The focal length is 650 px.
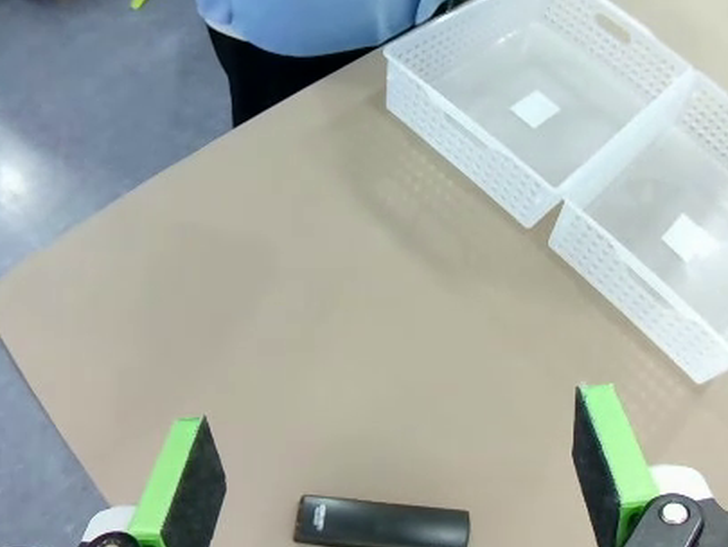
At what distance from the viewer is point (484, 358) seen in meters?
0.526

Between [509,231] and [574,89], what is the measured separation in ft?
0.750

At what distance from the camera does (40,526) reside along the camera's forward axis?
119.9cm

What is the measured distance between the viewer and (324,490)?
459 millimetres

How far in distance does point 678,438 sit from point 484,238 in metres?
0.250

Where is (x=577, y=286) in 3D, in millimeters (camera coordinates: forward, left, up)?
(571, -194, -14)

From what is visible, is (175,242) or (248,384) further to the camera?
(175,242)

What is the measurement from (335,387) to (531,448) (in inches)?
6.36

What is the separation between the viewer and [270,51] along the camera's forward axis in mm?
718

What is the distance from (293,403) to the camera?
489mm

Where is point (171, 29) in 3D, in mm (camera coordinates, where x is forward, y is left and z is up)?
(1954, 624, 786)

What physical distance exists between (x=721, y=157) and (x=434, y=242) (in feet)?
1.235

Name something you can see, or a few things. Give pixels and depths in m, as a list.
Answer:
- stapler (380, 526): 0.411 m

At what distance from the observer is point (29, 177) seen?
5.337ft

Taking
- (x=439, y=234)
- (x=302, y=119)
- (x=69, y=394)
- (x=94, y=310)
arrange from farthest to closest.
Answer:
1. (x=302, y=119)
2. (x=439, y=234)
3. (x=94, y=310)
4. (x=69, y=394)

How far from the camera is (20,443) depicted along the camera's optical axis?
1.281 meters

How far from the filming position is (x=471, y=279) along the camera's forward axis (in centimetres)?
56.1

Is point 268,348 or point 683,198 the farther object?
point 683,198
